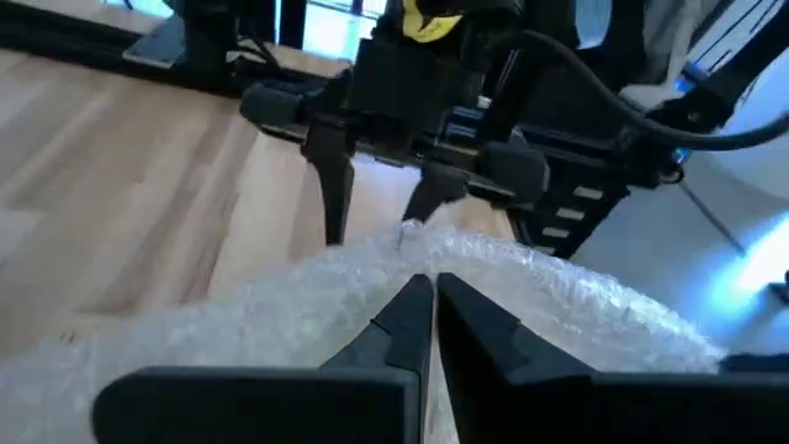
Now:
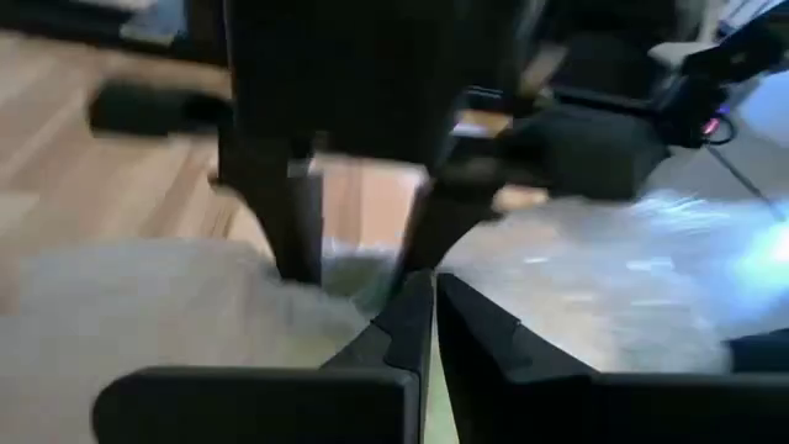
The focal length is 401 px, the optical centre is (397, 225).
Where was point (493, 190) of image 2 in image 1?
moved
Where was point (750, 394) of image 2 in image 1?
on the gripper
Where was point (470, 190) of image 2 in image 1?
moved
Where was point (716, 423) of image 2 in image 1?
on the gripper
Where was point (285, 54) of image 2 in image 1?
moved
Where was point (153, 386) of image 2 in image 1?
on the gripper
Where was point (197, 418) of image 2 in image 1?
on the gripper
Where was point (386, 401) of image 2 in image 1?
on the gripper
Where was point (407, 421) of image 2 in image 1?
on the gripper
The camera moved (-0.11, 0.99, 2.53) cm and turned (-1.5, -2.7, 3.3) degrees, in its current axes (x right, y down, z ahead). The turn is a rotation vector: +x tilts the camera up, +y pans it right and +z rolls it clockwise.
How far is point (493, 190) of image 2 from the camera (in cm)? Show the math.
Same point in image 1: it moved, so can't triangulate
Depth ≈ 15.1 cm
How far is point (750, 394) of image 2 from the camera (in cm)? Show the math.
Same point in image 1: it moves with the camera, so can't triangulate
Depth ≈ 3.5 cm
